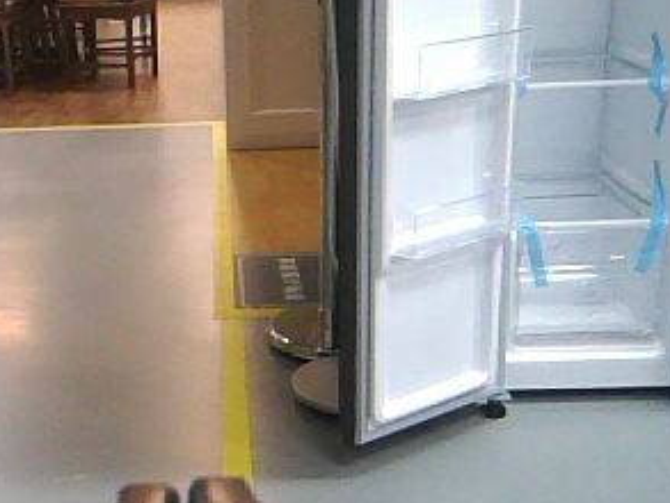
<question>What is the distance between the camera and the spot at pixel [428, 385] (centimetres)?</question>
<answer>210.9</answer>
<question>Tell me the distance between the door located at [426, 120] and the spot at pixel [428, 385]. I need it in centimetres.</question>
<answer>49.9</answer>
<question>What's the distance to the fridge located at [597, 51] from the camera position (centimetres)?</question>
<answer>260.2</answer>
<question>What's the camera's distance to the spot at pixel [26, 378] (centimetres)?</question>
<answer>242.7</answer>
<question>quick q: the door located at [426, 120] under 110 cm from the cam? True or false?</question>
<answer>false</answer>
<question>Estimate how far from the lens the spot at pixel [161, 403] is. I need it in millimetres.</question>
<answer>2297</answer>
